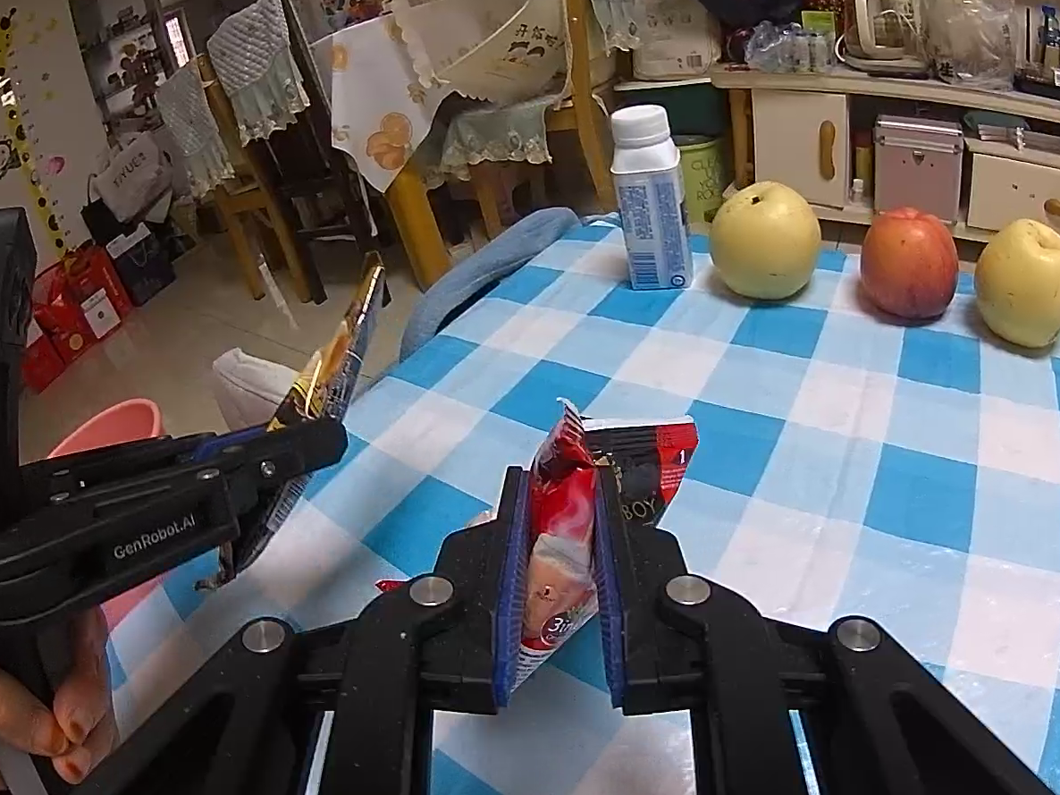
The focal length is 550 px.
Input: If the image were rotated 90 degrees counterclockwise, would the white bottle near 648,202 be above or below the coffee sachet near 346,336?
Output: above
Input: Shifting the white bottle near 648,202 which way, right or left in the camera view, would widen the horizontal gap between it and the coffee sachet near 346,336?
Output: right
Input: Cutting away the image from the top down, is the red snack wrapper gone before the red apple?
Output: no
Input: The arm must reach the red snack wrapper, starting from the red apple; which direction across the image is that, left or right?
Output: left
Input: In photo terms, if a rope tied to the red apple is pulled rightwards, does the red apple move toward the centre or away from the centre?
Output: away from the centre
Input: Would the coffee sachet near 346,336 need a longer hook than the red snack wrapper to pull it in to the camera?
Output: yes
